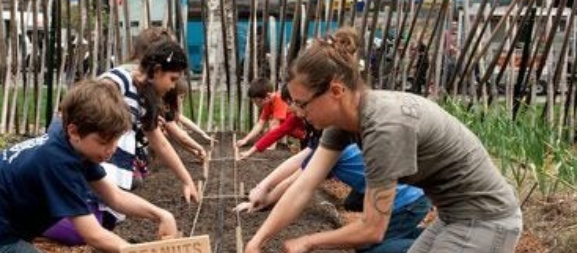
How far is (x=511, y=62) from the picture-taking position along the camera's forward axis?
8.16 metres

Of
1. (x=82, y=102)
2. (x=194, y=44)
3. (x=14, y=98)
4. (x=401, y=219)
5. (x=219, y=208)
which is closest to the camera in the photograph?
(x=82, y=102)

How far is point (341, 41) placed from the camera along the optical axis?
3210 millimetres

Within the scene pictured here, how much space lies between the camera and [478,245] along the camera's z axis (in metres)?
3.06

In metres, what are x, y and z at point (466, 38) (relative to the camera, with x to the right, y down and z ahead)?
(1.62, -0.81, 8.28)

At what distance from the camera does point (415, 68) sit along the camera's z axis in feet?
28.3

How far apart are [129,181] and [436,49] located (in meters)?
4.21

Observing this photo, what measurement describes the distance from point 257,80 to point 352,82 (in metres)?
4.32

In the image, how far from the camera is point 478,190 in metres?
3.10

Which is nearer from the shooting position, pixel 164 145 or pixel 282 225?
pixel 282 225

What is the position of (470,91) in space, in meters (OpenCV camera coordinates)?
(1.66, -0.32, 8.27)

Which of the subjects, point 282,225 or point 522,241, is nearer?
point 282,225

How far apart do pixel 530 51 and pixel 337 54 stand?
588cm

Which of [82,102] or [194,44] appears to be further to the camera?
[194,44]

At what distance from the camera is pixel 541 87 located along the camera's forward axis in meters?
9.27

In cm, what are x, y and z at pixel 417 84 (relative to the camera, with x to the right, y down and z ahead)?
(119, -39, 833)

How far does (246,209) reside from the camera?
4.30 m

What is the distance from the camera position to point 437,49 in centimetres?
813

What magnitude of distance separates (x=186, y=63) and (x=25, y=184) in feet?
5.03

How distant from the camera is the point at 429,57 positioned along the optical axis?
8697 millimetres

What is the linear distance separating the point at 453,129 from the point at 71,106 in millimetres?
1286

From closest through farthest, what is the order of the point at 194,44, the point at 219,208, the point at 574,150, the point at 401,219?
1. the point at 401,219
2. the point at 219,208
3. the point at 574,150
4. the point at 194,44

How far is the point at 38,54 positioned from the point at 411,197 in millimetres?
4835
